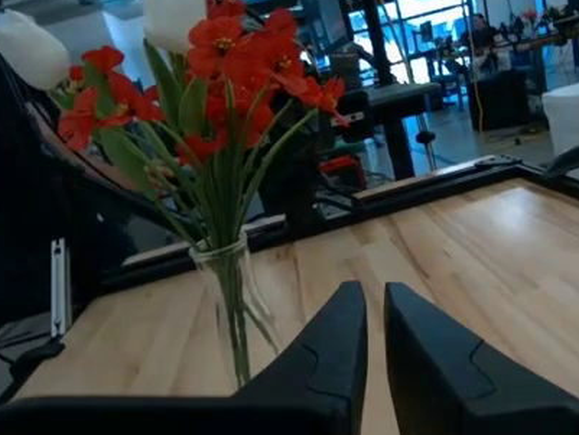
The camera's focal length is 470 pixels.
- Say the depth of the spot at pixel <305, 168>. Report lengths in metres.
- approx. 0.746 metres
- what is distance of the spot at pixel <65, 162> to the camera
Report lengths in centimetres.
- approx. 73.0 centimetres
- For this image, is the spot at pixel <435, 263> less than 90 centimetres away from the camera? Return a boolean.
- true
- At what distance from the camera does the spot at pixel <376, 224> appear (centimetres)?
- approx. 73.3 centimetres
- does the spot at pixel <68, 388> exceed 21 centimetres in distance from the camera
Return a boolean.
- true
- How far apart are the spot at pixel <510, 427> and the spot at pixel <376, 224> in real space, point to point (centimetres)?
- approx. 69.4 centimetres
